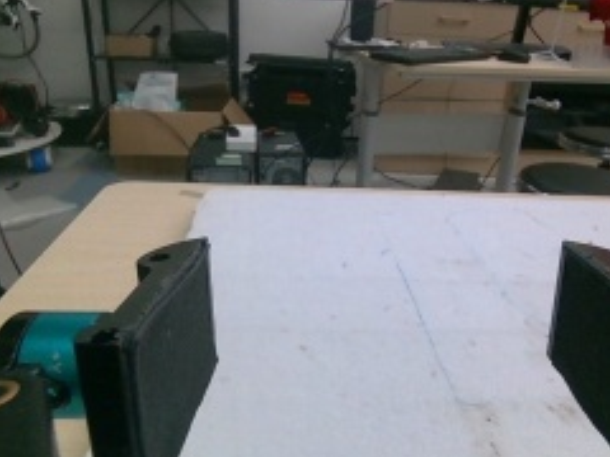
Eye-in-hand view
Tell me how far into the scene point (x=529, y=410) sits, measured from the camera. Round it.
Answer:
About 21 centimeters.
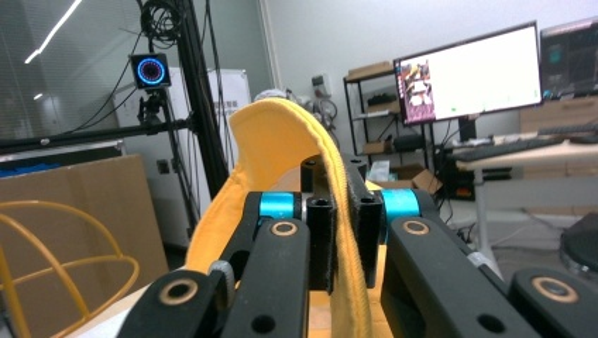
Tell me how far into the scene point (x=198, y=134) sits, measured from the camera. Round it.
Answer:
About 144 centimeters.
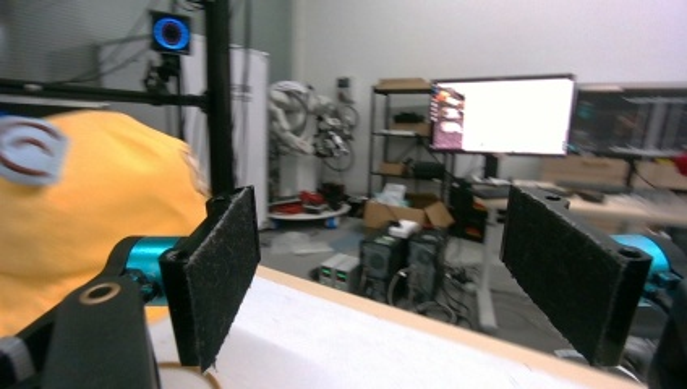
Tell me how far into the scene point (x=290, y=183) sits, measured from the camera. Round it.
Answer:
About 330 centimeters.
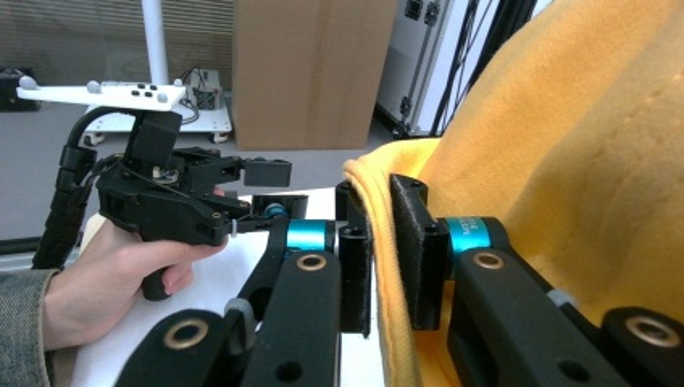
Tell me how far into the scene point (x=228, y=262) sits, measured from the camera. Round it.
Answer:
About 35 centimeters.
